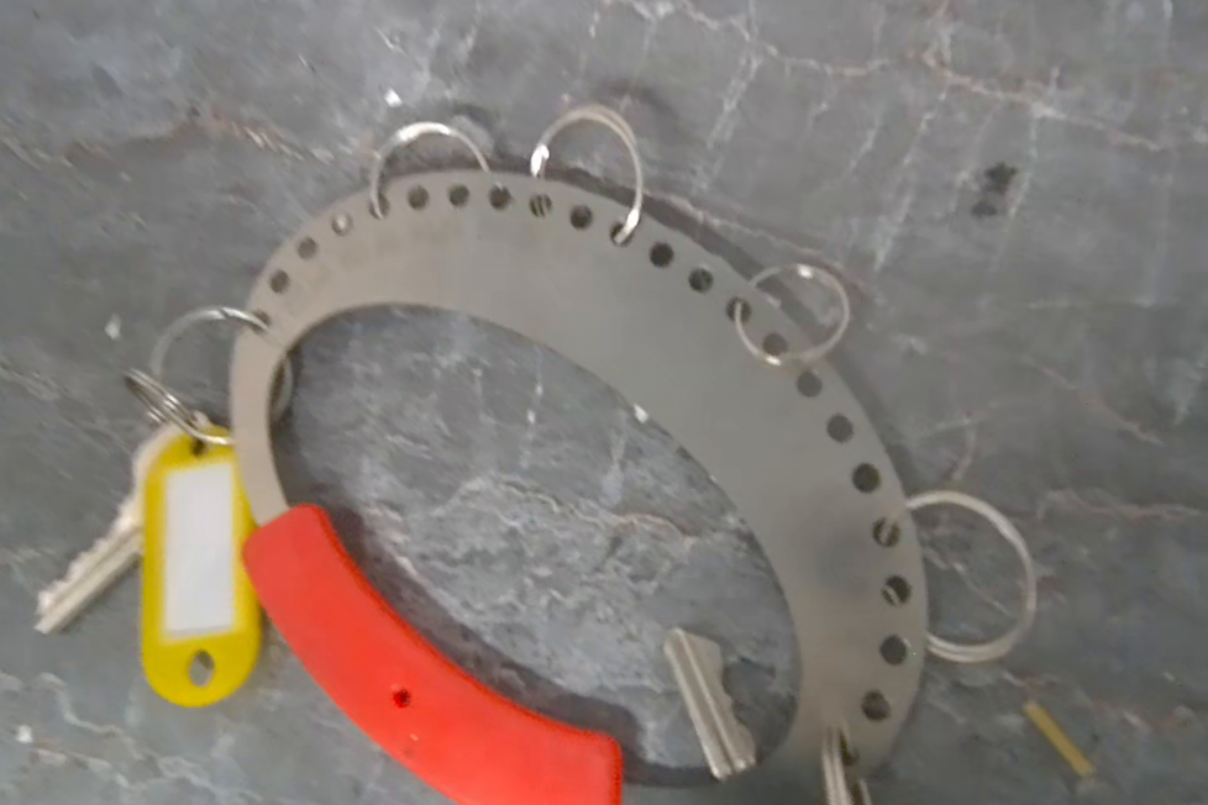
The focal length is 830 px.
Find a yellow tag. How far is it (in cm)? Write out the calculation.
Pixel: (200, 613)
Opposite edges: (193, 437), (204, 704)
Span in the image = sqrt((204 - 193)^2 + (704 - 437)^2) = 267 px
Physical span ≈ 4.8 cm
Distance from the camera = focal length * physical span / span in the image = 830 * 4.8 / 267 = 14.9 cm
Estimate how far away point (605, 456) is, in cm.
14.3
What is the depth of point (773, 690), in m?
0.130
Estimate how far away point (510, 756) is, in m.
0.133
